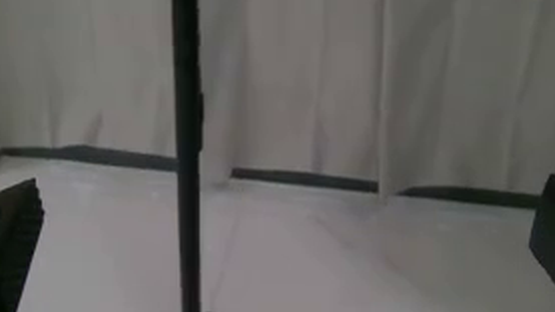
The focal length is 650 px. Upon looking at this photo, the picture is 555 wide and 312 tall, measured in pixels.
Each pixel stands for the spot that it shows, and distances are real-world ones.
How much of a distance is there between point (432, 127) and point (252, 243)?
468mm

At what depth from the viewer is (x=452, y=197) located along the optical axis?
4.815 feet

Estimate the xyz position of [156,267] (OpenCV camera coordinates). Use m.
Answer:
(-0.231, 0.213, 1.210)

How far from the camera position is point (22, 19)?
139.2cm

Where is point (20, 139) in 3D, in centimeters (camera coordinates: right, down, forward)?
(-61.4, -3.9, 151.6)

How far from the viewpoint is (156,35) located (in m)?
1.374

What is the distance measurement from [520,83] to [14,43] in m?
1.076

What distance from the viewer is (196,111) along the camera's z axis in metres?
0.666

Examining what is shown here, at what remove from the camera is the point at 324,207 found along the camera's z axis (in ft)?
4.657

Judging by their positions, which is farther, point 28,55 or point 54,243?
point 28,55

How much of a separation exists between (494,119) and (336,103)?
13.12 inches

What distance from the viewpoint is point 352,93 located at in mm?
1411

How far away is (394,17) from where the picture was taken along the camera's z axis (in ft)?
4.256

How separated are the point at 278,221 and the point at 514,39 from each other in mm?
593

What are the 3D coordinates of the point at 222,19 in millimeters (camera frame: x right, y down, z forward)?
(-115, -277, 1354)

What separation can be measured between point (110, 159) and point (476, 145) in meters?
0.825

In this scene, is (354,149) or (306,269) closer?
(306,269)

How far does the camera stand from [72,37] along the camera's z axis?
1402mm

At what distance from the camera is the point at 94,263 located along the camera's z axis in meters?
1.203

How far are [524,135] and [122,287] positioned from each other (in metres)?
0.890

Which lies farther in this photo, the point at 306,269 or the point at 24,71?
the point at 24,71
